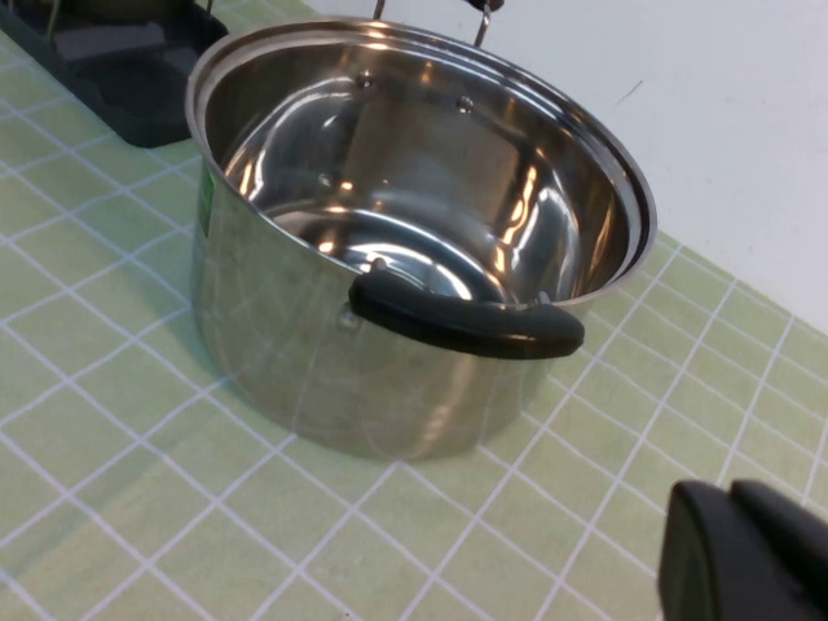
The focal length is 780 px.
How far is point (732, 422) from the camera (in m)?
0.502
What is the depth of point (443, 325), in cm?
25.8
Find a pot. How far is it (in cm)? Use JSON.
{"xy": [418, 214], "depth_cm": 52.7}
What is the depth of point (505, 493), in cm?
41.0
